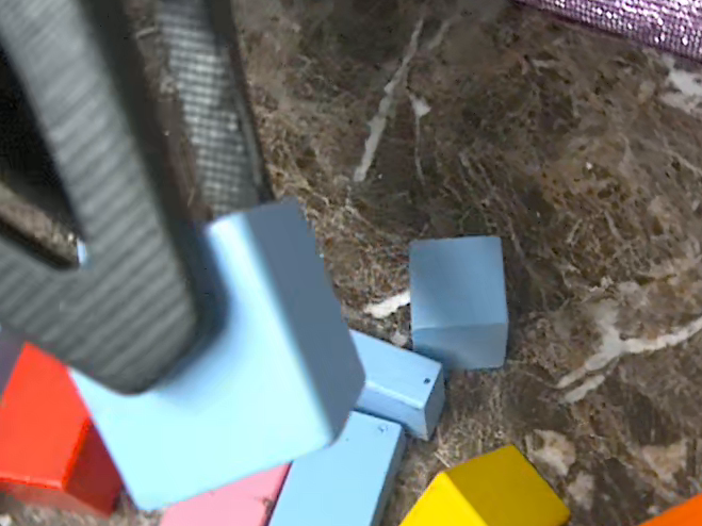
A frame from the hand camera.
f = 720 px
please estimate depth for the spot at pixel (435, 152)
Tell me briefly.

The range from the camera to the spot at pixel (435, 152) is 28.7 centimeters.

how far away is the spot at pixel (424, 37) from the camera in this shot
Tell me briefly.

From the viewpoint of this photo, the spot at pixel (424, 37) is 31.9 centimeters away.

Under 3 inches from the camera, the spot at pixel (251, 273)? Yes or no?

No.

